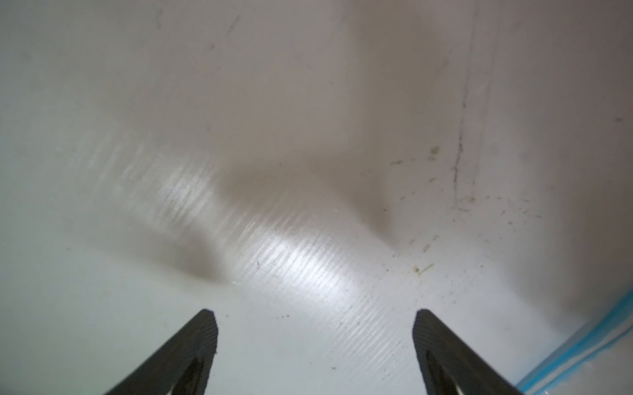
depth to the point at column 109, row 375 - 0.118m
distance between the point at column 305, row 170 and the point at column 109, row 375 - 0.148m
further back: the point at column 478, row 55 or the point at column 296, row 367 - the point at column 296, row 367
distance from camera to the point at column 471, row 150 - 0.107m
